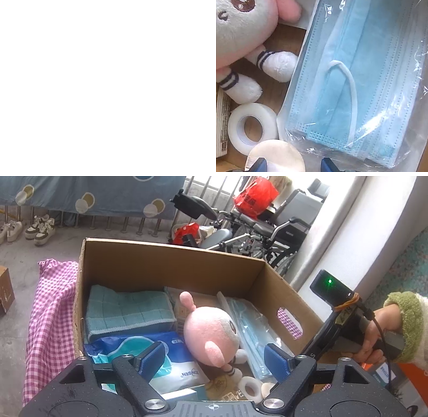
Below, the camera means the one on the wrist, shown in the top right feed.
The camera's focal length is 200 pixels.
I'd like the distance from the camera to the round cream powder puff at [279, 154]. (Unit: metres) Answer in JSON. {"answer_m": 0.155}
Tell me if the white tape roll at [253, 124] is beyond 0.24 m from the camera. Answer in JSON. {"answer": false}
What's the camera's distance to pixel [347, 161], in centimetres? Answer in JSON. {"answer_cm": 15.5}
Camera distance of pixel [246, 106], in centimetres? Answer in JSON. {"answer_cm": 16.8}
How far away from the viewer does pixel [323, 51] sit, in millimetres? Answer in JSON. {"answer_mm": 151}
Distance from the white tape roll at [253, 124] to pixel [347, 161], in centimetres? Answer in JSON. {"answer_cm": 9.1}
